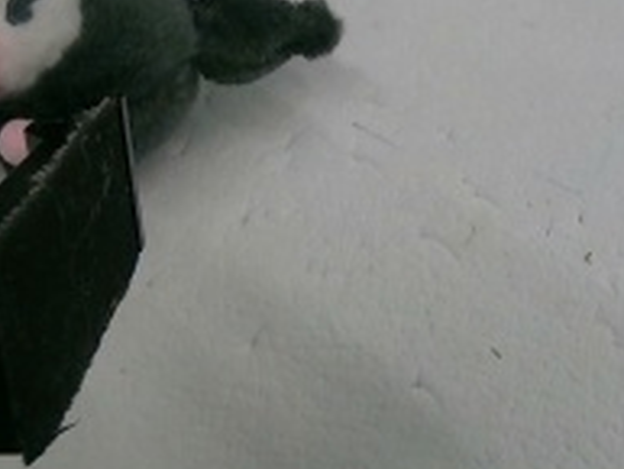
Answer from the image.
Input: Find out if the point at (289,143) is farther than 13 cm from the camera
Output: yes
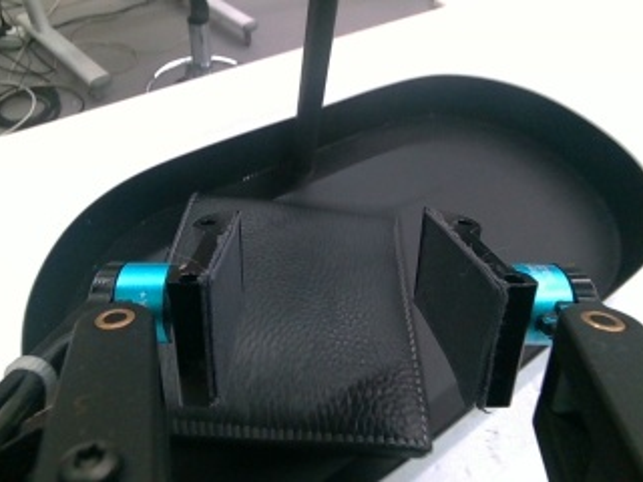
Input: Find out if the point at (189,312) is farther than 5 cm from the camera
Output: yes
